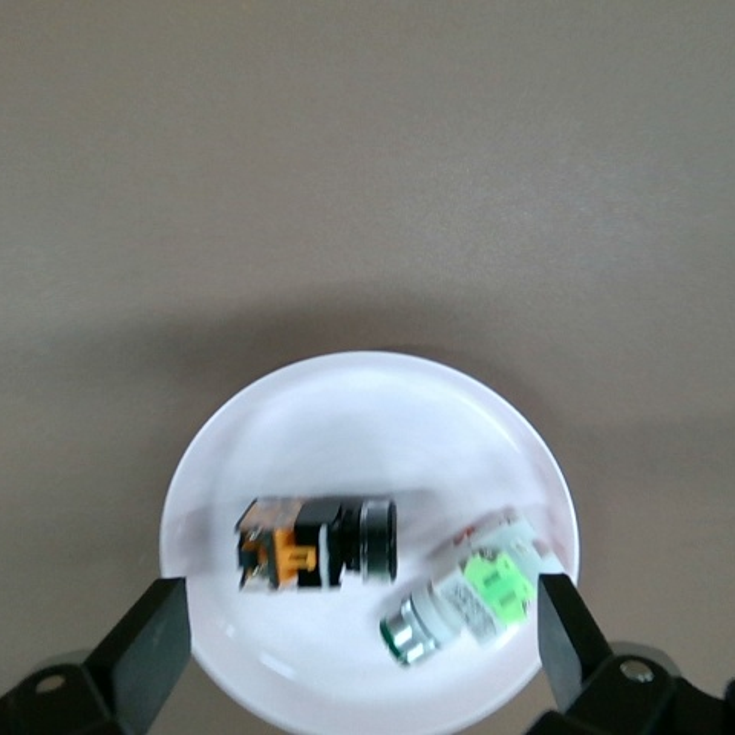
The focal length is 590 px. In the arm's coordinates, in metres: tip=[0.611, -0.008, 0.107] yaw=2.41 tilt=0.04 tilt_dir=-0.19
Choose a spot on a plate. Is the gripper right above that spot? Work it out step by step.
Plate: at (403, 427)
Spot straight below the gripper: (383, 468)
Error right in the picture ≈ 0.009 m
Error up in the picture ≈ 0.019 m
Picture right, in the arm's axes = (cos(yaw), sin(yaw)) = (cos(2.41), sin(2.41)) = (-0.744, 0.668)
Picture up, in the arm's axes = (-sin(yaw), cos(yaw)) = (-0.668, -0.744)
Move = error right * picture right + error up * picture up = 0.009 * (-0.744, 0.668) + 0.019 * (-0.668, -0.744) = (-0.019, -0.008) m
Goal = tip + move = (0.611, -0.008) + (-0.019, -0.008) = (0.592, -0.016) m
Length of the move = sqrt((-0.019)^2 + (-0.008)^2) = 0.021 m
Lined up (within 0.02 m)? 0.021 >= 0.02, so no
